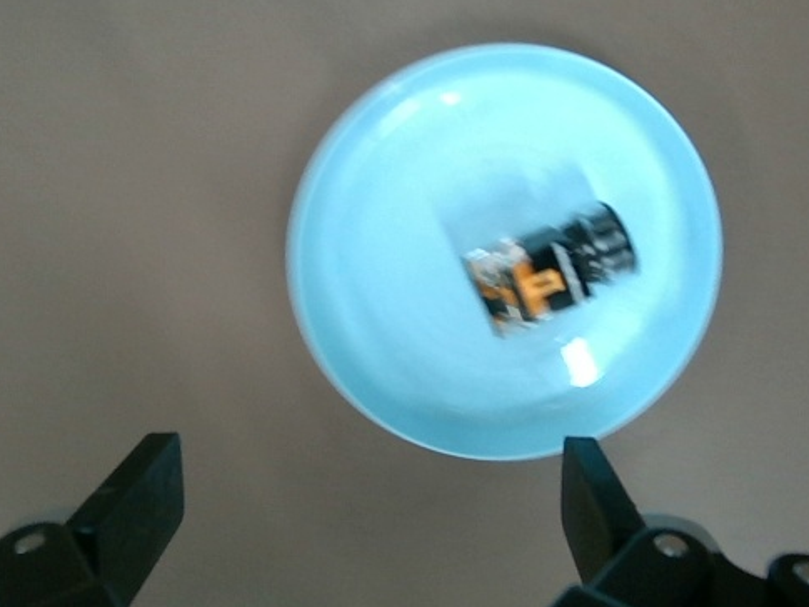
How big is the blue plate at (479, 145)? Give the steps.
True size ≈ 18.8 cm
Opposite edges: (313, 156), (694, 347)
Size in pixels = √((694 - 313)² + (347 - 156)²) = 426 px
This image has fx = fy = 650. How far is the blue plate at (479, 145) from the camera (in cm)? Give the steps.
Distance from the camera = focal length × true size / size in pixels = 650 × 18.8 / 426 = 28.7 cm
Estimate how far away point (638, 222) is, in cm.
29.0
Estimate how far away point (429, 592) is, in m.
0.33
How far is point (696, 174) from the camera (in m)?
0.27
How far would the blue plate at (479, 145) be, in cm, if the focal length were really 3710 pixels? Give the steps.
Distance from the camera = focal length × true size / size in pixels = 3710 × 18.8 / 426 = 163.7 cm
